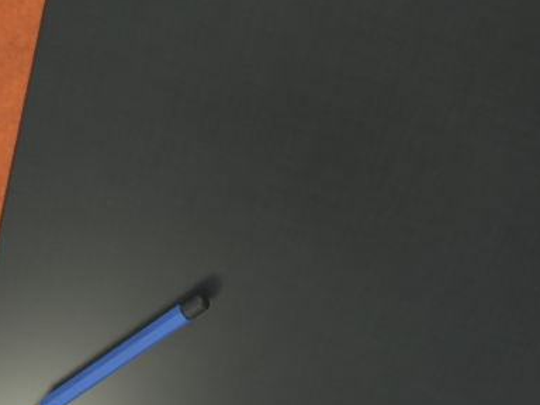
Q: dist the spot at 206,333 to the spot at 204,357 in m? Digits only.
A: 0.010
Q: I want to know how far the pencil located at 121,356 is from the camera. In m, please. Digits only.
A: 0.197
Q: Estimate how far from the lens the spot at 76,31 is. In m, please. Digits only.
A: 0.177
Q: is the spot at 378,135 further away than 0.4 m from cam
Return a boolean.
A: false
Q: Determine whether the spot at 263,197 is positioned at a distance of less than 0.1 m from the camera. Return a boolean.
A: false
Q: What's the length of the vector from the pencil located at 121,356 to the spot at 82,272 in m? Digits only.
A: 0.033
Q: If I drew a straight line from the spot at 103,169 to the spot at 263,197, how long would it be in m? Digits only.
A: 0.054
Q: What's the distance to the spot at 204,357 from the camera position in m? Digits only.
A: 0.203
